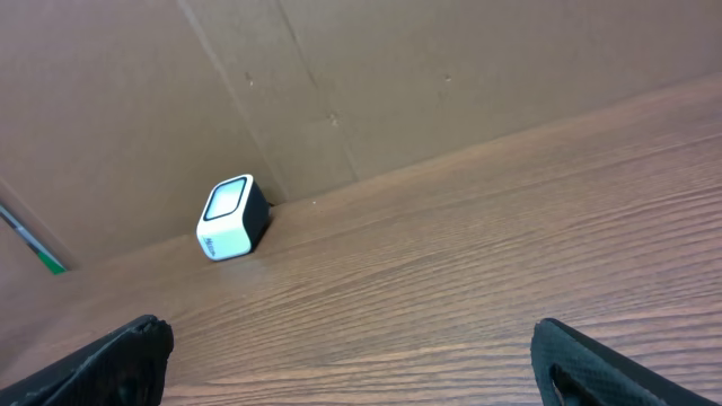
how far is the point at (680, 191) from the point at (221, 64) in real life
Report lengths in centimeters. Answer in JSON. -> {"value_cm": 61.6}
What's the z-distance of the point at (433, 309) from the camera? Report lengths in centimeters. Answer in JSON. -> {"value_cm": 33.2}
Estimate the distance between the camera and the point at (680, 191). Report lengths in centimeters. Answer in JSON. -> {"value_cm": 33.6}
Estimate depth: the point at (221, 64). Report lengths in centimeters. Answer in JSON. -> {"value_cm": 59.0}
Estimate the camera's range to the point at (720, 134). Report lengths in centimeters. Answer in JSON. -> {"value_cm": 38.4}
